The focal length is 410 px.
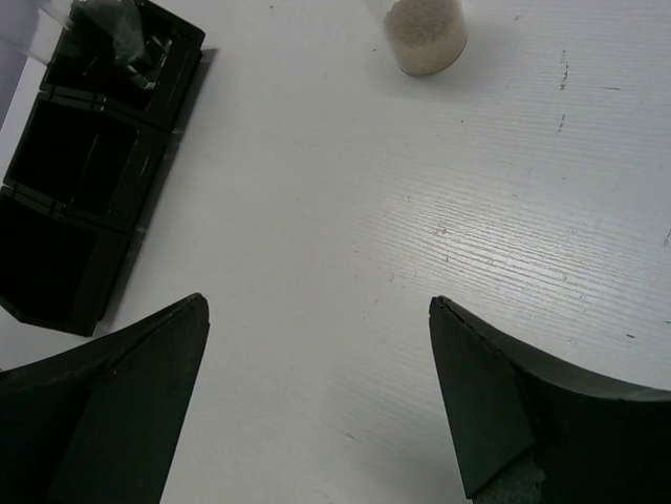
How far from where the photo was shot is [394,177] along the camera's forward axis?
1.147 ft

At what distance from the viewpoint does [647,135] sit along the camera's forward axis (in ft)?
0.896

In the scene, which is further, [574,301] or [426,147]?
[426,147]

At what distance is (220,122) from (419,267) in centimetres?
28.2

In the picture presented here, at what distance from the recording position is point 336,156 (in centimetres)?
37.9

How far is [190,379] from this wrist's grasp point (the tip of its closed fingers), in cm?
5.0

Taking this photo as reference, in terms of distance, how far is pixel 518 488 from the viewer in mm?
79

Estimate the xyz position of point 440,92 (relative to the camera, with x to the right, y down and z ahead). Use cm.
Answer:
(8.9, -13.9, 34.5)

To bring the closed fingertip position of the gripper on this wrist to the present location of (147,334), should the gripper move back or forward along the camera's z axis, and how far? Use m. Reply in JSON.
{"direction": "back", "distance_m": 0.047}

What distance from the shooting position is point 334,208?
370mm

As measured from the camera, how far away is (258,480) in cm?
35.4

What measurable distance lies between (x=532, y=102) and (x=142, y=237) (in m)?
0.422

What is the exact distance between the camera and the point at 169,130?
0.460 m

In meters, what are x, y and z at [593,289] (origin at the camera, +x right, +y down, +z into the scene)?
(0.172, 0.021, 0.271)

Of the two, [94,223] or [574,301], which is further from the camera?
[94,223]

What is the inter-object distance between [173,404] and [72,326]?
40.6cm

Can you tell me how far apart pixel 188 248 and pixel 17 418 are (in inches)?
15.71

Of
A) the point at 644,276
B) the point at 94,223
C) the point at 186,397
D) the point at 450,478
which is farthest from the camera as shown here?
the point at 94,223

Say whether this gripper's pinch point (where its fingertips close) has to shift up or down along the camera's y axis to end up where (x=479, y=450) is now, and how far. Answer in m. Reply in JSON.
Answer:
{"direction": "down", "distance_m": 0.030}

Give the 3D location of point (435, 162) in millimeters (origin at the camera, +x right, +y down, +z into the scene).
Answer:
(82, -79, 336)

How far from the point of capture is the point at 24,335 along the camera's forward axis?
1.791 feet

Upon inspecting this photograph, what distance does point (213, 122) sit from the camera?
46.0cm

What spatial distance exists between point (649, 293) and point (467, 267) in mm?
114

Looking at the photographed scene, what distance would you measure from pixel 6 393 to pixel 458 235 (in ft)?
0.972

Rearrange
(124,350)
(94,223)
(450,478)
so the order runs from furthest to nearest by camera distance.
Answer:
1. (94,223)
2. (450,478)
3. (124,350)

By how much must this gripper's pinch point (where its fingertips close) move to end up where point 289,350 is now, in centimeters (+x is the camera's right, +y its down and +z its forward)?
(-3.4, 6.5, 21.4)

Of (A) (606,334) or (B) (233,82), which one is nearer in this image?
(A) (606,334)
